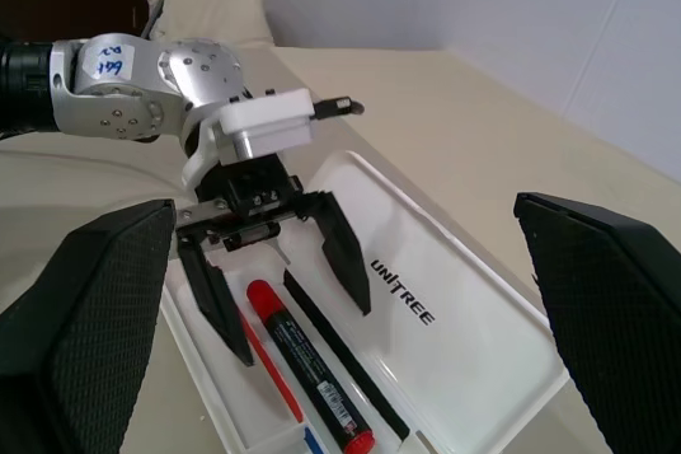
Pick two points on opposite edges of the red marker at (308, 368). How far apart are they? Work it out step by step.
True size ≈ 1.8 cm
Edge pixels: (296, 377), (321, 360)
Apparent size = √((321 - 296)² + (377 - 360)²) = 30 px
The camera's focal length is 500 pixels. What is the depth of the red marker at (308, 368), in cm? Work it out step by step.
Distance from the camera = focal length · true size / apparent size = 500 · 1.8 / 30 = 30.0 cm
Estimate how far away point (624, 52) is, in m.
0.70
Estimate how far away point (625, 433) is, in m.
0.07
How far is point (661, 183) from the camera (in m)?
0.67
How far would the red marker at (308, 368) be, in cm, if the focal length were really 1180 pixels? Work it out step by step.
Distance from the camera = focal length · true size / apparent size = 1180 · 1.8 / 30 = 70.8 cm
